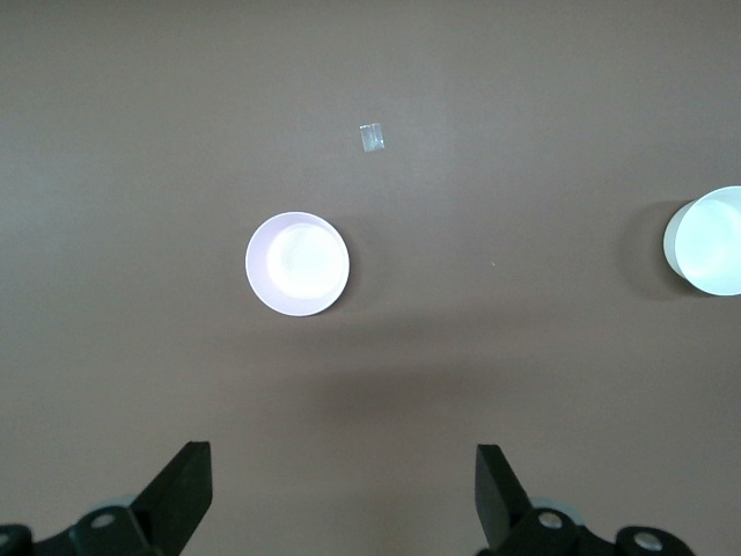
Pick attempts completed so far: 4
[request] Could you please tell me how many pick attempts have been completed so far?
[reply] 4 pick attempts
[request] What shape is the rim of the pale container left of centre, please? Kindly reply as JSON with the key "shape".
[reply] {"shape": "circle"}
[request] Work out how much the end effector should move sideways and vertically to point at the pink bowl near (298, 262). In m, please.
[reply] Left by 0.08 m, then up by 0.05 m
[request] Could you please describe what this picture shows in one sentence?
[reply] A pale bowl, a light cup and a small clear piece of plastic or tape are on a plain grey-brown surface, with two black gripper fingers at the bottom.
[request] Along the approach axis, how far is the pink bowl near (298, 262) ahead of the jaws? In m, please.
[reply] Approximately 0.40 m
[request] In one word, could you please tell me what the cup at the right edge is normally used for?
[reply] Drinking
